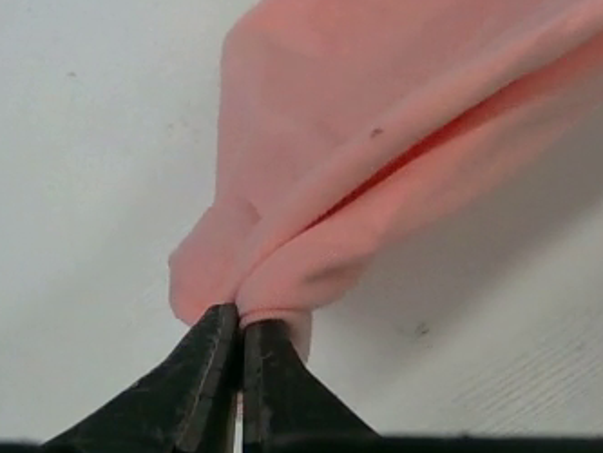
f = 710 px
**What's the z-distance of pixel [2, 240] from the camera, in m? Format: JSON**
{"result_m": 0.446}

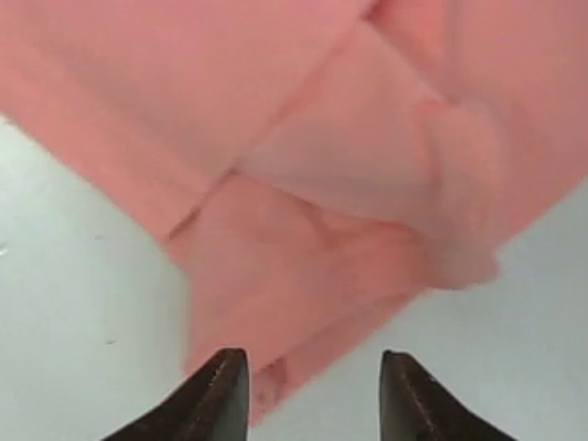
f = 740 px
**What's the z-distance of pixel [397, 417] from the camera, in m? Format: JSON**
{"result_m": 0.121}

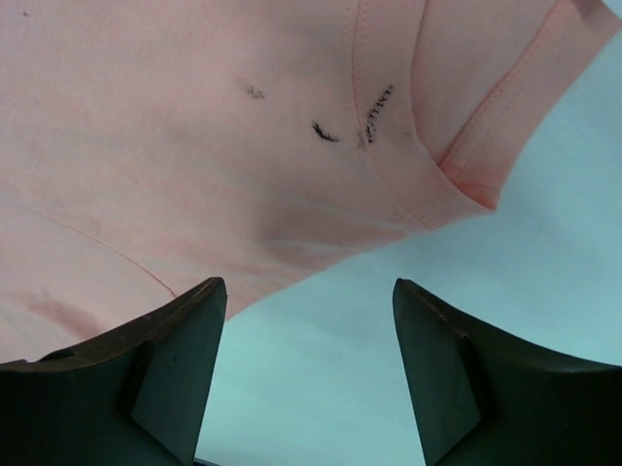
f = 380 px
**What's the z-distance of pixel [180, 127] from the camera, in m? Format: JSON**
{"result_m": 0.148}

